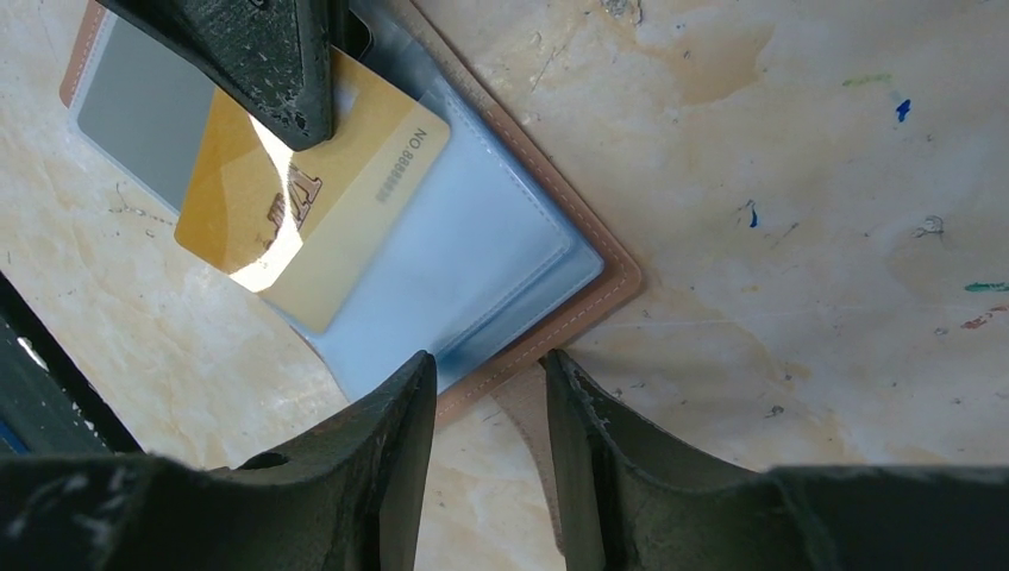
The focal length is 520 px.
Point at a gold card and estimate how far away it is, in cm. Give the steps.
Position in the image: (288, 214)
Edges: (210, 115), (388, 231)
Apparent span = sqrt((388 - 210)^2 + (231 - 115)^2) = 212 px
True span ≈ 5.5 cm
Distance from the camera = focal length * true span / apparent span = 520 * 5.5 / 212 = 13.5 cm
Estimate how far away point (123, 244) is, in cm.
18.8
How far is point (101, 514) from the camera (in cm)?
3.1
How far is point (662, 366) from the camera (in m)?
0.141
